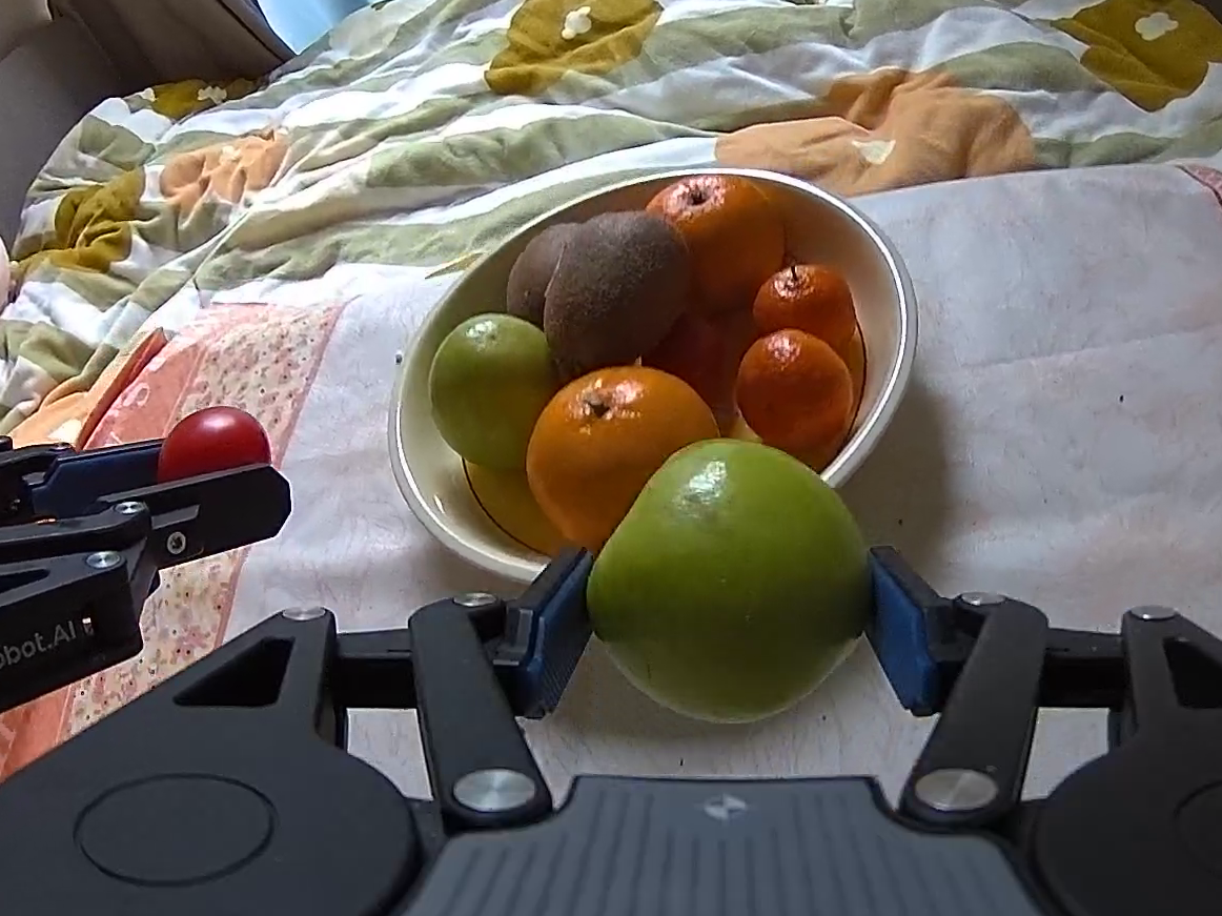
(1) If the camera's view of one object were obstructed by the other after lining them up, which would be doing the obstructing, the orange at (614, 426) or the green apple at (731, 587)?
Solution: the green apple
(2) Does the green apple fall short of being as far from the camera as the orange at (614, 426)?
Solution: yes
